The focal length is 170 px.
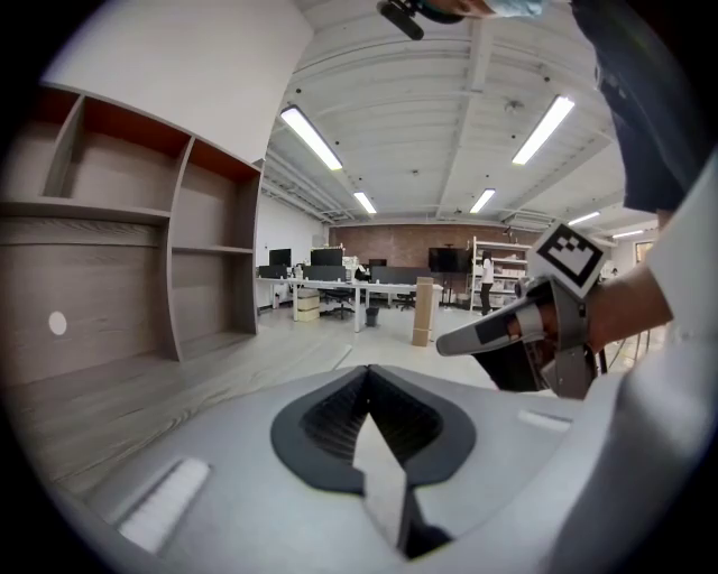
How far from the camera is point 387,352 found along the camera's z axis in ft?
6.339

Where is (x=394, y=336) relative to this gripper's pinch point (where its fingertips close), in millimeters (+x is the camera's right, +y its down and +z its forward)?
(463, 711, 2337)

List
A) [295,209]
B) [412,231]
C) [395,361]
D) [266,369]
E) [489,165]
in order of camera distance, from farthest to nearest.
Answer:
[412,231] → [295,209] → [489,165] → [395,361] → [266,369]

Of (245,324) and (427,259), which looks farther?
(427,259)

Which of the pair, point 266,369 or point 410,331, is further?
point 410,331

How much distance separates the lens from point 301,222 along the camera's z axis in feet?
15.518

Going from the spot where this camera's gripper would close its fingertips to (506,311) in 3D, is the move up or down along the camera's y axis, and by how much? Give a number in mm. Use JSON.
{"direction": "up", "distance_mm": 31}

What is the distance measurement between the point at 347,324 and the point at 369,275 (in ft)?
3.278

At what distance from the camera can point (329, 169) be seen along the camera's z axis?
2939 millimetres

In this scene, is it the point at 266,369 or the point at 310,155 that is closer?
the point at 266,369

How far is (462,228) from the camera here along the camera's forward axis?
461.2cm

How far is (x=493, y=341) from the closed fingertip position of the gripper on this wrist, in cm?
11.1

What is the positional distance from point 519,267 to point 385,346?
480.1 cm

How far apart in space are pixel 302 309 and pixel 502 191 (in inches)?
199.36

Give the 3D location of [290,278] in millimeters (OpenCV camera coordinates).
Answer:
(-1387, -141, 3072)

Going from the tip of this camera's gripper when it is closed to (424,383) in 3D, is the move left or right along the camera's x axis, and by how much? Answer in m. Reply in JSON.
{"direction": "right", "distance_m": 0.024}

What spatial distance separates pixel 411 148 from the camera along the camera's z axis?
2.214 m

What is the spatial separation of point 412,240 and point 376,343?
3820mm

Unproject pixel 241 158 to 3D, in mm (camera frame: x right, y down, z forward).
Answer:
(-362, -382, 370)

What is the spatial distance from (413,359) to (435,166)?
3258mm

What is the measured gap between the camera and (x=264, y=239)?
11.695ft

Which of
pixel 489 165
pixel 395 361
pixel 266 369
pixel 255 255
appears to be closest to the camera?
pixel 266 369

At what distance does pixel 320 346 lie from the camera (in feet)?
1.517

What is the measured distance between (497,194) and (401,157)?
8.668 ft

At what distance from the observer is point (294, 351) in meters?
0.423

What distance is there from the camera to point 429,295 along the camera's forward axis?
2032 millimetres

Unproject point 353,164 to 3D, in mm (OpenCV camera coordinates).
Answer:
(-165, -2266, 2742)
